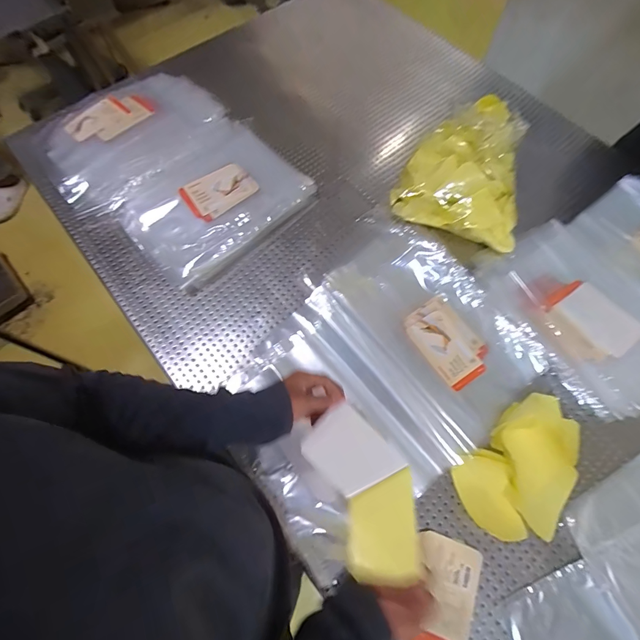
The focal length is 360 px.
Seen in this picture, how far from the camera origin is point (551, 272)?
2.250ft

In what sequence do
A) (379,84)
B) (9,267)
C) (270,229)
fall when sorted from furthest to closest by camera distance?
(9,267)
(379,84)
(270,229)

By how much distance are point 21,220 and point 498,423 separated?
1926 millimetres

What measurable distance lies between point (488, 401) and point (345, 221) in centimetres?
42.5

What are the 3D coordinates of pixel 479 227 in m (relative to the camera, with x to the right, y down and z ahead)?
(0.300, -0.173, 0.672)

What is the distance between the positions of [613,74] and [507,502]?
1468mm

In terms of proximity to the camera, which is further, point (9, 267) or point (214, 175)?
point (9, 267)

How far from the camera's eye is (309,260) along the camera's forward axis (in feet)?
2.297

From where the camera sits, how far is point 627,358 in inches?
24.40

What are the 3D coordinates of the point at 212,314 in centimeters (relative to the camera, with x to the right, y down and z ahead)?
(-19.7, -0.9, 65.2)

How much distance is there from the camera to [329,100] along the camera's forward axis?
46.14 inches

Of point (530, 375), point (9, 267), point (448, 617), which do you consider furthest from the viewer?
point (9, 267)

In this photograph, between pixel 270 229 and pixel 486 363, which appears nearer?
pixel 486 363

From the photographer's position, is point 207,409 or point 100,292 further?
point 100,292

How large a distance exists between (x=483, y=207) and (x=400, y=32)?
783mm

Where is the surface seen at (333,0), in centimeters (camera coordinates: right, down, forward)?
(3.5, -81.5, 91.1)

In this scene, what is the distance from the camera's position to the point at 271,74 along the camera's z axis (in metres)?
0.989

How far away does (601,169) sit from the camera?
81.2 centimetres

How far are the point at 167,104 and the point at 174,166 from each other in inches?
6.47

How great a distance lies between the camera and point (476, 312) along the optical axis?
636mm

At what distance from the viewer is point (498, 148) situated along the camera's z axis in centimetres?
68.7

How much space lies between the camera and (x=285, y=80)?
1.026 m

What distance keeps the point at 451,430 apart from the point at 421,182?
1.523 feet
